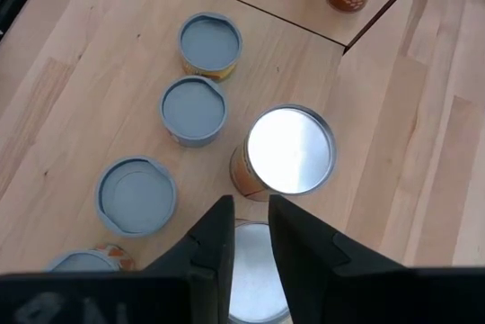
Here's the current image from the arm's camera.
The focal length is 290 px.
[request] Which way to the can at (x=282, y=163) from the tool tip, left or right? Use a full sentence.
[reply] To center on the can at (x=282, y=163), the arm must translate right.
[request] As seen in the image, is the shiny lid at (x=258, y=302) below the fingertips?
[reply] Yes.
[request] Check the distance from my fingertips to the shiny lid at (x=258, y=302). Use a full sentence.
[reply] The Euclidean distance from the gripper fingertips to the shiny lid at (x=258, y=302) is 11.1 cm.
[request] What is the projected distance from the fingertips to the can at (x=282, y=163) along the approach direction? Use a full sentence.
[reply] The approach depth from the fingertips to the can at (x=282, y=163) is about 10.0 cm.
